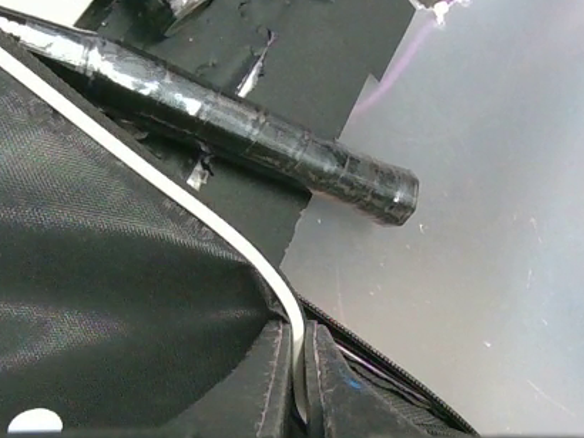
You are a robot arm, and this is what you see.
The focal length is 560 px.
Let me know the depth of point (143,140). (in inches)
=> About 8.8 inches from the camera.
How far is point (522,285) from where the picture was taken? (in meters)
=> Estimated at 0.373 meters.
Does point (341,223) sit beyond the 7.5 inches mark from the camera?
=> yes
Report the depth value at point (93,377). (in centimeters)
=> Approximately 13.4 centimeters.
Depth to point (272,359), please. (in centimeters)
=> 11.3 centimeters, roughly.
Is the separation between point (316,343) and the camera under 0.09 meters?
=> no
